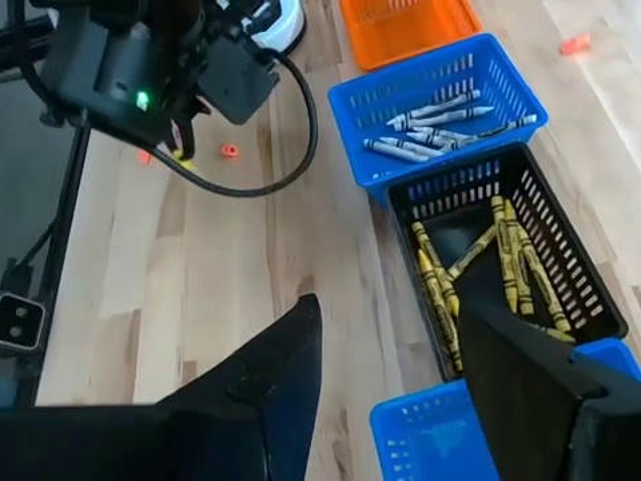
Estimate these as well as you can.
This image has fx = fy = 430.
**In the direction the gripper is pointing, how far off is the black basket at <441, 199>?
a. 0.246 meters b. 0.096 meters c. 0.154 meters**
a.

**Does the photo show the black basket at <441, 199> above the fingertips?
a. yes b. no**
a.

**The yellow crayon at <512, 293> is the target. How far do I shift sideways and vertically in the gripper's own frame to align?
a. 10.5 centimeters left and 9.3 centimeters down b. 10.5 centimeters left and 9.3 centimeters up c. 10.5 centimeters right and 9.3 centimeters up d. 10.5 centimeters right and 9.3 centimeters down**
d.

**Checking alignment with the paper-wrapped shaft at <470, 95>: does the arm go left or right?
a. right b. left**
a.

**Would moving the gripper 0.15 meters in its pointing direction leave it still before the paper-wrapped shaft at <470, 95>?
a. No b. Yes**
b.

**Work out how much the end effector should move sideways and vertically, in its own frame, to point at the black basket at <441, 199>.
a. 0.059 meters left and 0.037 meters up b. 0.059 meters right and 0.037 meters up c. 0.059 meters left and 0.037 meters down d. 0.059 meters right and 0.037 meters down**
d.

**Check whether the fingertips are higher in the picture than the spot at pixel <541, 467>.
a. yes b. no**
a.

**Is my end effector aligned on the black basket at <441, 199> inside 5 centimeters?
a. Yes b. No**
b.

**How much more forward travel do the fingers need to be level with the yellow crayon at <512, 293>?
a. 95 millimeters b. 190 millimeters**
b.

